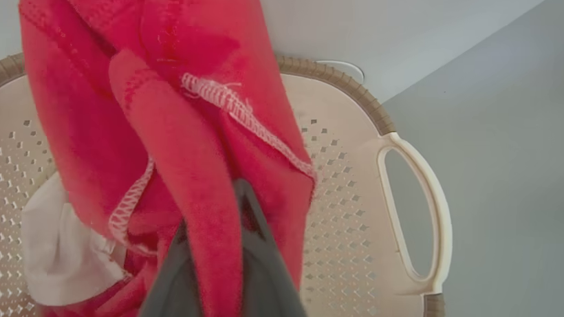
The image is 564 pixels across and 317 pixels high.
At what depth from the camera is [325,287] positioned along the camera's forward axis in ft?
0.858

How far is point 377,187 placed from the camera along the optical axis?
23.9 centimetres

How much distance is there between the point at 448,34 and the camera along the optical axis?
258 mm

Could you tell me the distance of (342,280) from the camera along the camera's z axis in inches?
9.93

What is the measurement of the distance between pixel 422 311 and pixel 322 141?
4.92 inches

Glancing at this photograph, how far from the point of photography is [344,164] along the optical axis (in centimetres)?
25.6

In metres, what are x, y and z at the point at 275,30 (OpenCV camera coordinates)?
(-0.004, -0.081, 0.213)

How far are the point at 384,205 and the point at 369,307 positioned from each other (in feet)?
0.220

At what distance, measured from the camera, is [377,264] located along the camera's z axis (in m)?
0.234

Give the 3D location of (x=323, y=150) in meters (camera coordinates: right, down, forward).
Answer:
(0.031, -0.006, 0.263)

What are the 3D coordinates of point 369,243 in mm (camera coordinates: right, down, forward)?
(58, 58, 241)

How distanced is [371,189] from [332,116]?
0.057m

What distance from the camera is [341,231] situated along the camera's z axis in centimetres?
26.1

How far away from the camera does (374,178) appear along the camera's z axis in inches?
9.45

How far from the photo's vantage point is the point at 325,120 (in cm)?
25.1
